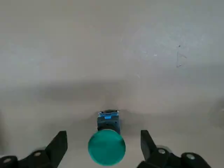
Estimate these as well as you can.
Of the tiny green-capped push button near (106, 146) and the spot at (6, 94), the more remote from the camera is the spot at (6, 94).
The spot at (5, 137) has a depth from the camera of 22.2cm.
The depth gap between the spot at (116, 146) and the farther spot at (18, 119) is 8.5cm.
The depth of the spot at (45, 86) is 20.9cm.
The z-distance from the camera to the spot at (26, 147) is 22.2cm.
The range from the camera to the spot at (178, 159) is 9.6cm.
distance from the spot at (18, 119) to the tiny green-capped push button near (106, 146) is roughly 16.9cm
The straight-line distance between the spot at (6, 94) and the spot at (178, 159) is 24.8cm.
